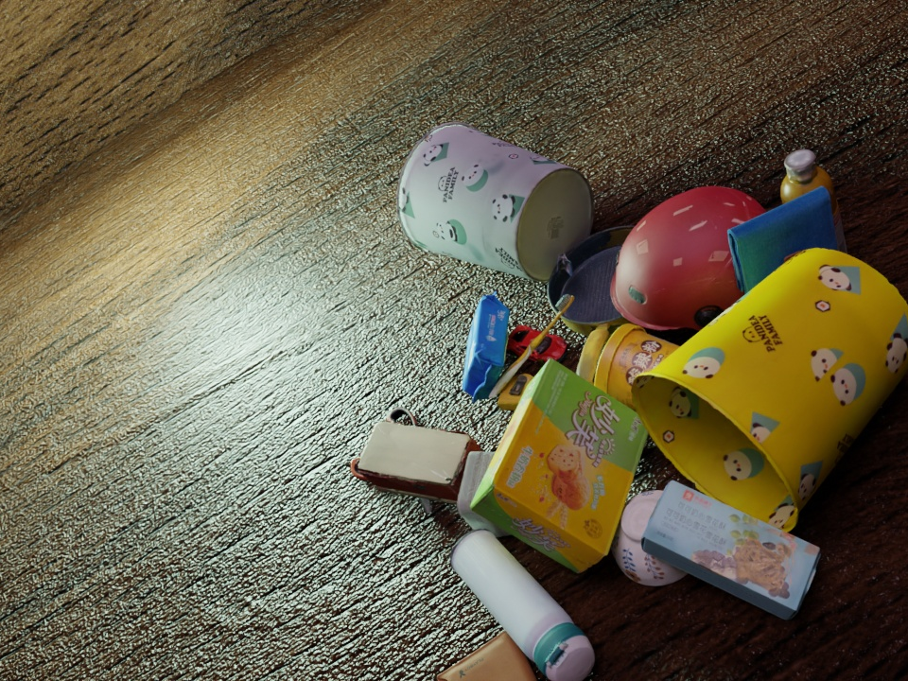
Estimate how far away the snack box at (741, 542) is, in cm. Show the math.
Edge pixels: (652, 512), (809, 586)
Actual size ≈ 18.6 cm
Size in the image = √((809 − 652)² + (586 − 512)²) = 174 px
Focal length ≈ 870 px
Distance = focal length × actual size ÷ size in the image = 870 × 18.6 ÷ 174 = 93.0 cm
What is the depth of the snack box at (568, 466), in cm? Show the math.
Edge pixels: (603, 391), (529, 546)
Actual size ≈ 20.5 cm
Size in the image = √((603 − 529)² + (546 − 391)²) = 172 px
Distance = focal length × actual size ÷ size in the image = 870 × 20.5 ÷ 172 = 103.7 cm
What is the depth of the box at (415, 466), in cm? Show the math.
Edge pixels: (352, 461), (460, 483)
Actual size ≈ 15.4 cm
Size in the image = √((460 − 352)² + (483 − 461)²) = 110 px
Distance = focal length × actual size ÷ size in the image = 870 × 15.4 ÷ 110 = 121.8 cm
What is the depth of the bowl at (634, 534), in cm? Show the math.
Edge pixels: (635, 495), (660, 586)
Actual size ≈ 11.0 cm
Size in the image = √((660 − 635)² + (586 − 495)²) = 94 px
Distance = focal length × actual size ÷ size in the image = 870 × 11.0 ÷ 94 = 101.8 cm
